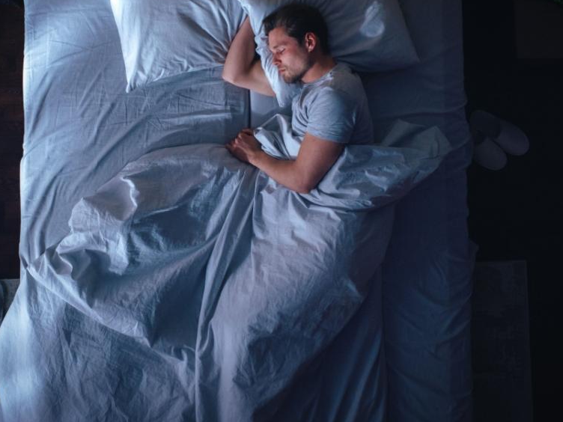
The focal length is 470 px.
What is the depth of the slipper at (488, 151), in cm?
202.7
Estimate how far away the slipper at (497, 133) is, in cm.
202.9
